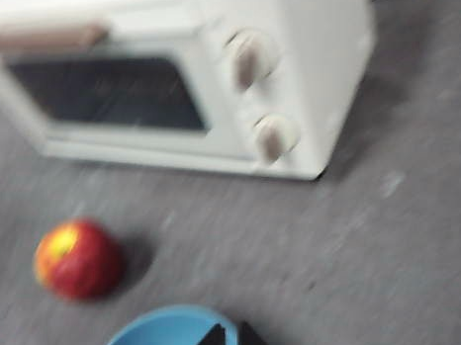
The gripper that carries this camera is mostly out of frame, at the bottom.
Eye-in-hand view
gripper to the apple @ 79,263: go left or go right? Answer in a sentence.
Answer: To reach the apple @ 79,263, the hand has to go left.
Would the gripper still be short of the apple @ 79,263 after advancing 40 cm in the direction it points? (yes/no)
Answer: no
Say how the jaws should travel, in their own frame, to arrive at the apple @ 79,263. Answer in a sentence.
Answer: Measured from the fingertips in the gripper frame, the apple @ 79,263 lies 12.7 cm left, 9.1 cm down and 23.8 cm forward.
